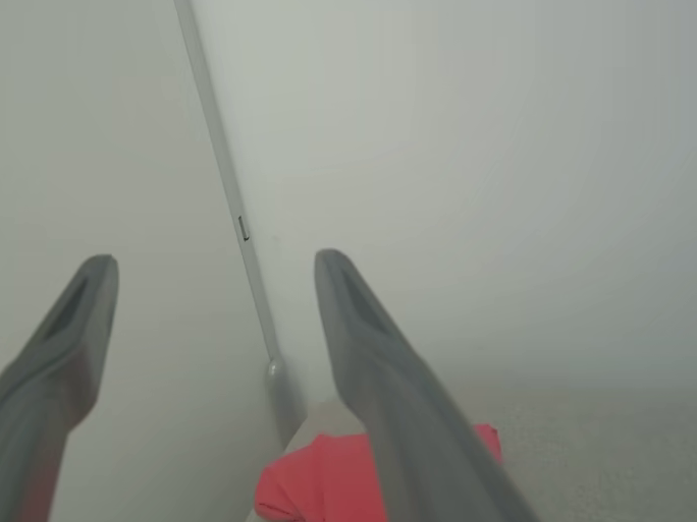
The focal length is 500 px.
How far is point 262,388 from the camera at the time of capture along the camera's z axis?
2.423 ft

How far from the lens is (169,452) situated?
1.785 ft

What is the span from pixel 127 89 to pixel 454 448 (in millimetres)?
501

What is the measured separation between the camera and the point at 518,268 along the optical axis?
598 mm

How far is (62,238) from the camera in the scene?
0.398m

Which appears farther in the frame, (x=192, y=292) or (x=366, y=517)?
(x=192, y=292)

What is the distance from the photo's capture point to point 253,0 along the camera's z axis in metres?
0.542

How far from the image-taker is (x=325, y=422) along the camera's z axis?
18.58 inches

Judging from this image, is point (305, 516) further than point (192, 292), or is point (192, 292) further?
point (192, 292)

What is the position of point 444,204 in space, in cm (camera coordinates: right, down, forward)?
(10.4, -6.5, 59.0)

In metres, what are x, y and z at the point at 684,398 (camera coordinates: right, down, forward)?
(0.249, 0.103, 0.432)

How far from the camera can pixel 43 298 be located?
383mm

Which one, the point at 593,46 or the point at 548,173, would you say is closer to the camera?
the point at 593,46

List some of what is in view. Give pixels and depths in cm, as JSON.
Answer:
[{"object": "vertical strip", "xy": [220, 139], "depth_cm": 61.6}, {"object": "garment", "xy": [319, 490], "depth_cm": 32.5}]

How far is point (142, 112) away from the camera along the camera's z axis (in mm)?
483

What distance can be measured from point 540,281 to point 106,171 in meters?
0.474

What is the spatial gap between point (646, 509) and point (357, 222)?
0.392 m

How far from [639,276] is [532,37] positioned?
26.1cm
